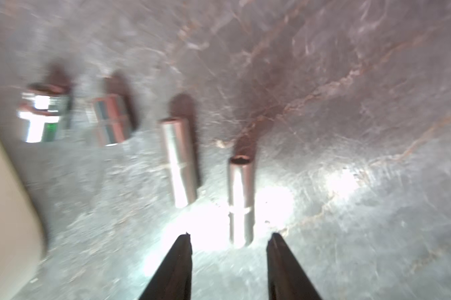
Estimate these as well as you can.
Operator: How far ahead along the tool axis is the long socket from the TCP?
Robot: That'd be 32 millimeters.
